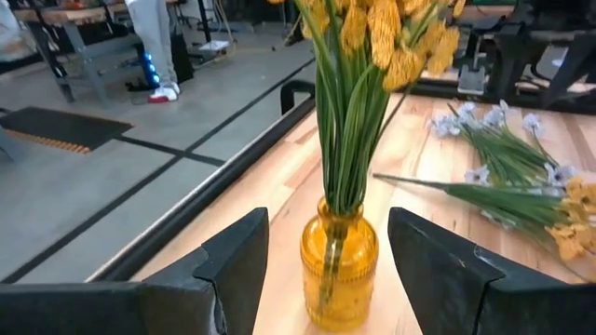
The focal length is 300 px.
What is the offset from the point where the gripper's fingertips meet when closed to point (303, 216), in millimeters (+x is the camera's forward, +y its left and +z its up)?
(288, 7, -42)

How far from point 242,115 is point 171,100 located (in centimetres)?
91.0

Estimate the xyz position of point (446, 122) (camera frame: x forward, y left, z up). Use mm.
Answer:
(547, -265, 87)

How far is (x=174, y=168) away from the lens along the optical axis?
203.5cm

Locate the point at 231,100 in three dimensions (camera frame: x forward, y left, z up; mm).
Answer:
(2975, 686, 685)

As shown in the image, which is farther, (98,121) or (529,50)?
(98,121)

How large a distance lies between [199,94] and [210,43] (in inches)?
59.04

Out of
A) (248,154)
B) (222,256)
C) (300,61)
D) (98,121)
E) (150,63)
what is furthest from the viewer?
(300,61)

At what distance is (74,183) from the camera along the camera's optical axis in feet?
6.423

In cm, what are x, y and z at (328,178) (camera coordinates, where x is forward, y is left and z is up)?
(20.4, -1.8, -0.5)

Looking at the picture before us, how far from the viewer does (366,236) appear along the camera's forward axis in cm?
23.3

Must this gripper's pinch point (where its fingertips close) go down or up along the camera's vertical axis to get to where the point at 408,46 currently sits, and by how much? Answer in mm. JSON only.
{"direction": "up", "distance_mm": 74}

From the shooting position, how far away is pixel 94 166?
6.944ft

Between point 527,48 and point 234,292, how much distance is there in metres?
0.459

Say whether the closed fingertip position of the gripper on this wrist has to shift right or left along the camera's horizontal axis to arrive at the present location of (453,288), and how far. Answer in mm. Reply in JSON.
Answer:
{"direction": "right", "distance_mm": 25}

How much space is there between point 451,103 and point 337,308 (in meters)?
0.570

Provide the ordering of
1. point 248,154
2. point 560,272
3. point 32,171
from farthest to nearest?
point 32,171, point 248,154, point 560,272

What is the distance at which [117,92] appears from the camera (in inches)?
130.11

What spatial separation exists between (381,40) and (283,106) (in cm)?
63.0

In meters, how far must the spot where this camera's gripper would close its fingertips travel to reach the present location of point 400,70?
0.079

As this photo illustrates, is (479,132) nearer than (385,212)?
No

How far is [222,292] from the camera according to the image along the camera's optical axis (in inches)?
2.44

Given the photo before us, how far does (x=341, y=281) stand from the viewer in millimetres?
231

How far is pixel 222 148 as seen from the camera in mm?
2226

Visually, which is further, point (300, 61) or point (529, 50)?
point (300, 61)

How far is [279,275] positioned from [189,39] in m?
4.713

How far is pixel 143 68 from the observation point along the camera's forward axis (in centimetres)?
316.9
